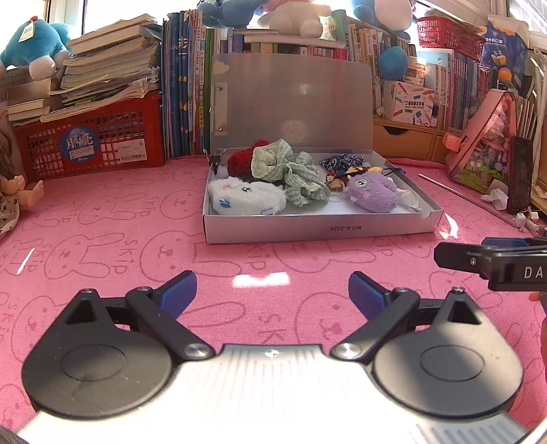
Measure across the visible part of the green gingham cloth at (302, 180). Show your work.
Real size ≈ 12.8 cm
Endpoints: (256, 147), (328, 199)
Size in the image = √((328 - 256)² + (199 - 147)²) = 89 px
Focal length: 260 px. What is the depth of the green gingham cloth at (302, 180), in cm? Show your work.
Depth = focal length × real size / size in the image = 260 × 12.8 / 89 = 37.4 cm
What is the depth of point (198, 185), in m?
0.378
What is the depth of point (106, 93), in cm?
32.9
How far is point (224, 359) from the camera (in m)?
0.056
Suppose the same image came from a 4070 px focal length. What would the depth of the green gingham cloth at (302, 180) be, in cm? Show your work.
Depth = focal length × real size / size in the image = 4070 × 12.8 / 89 = 585.3 cm
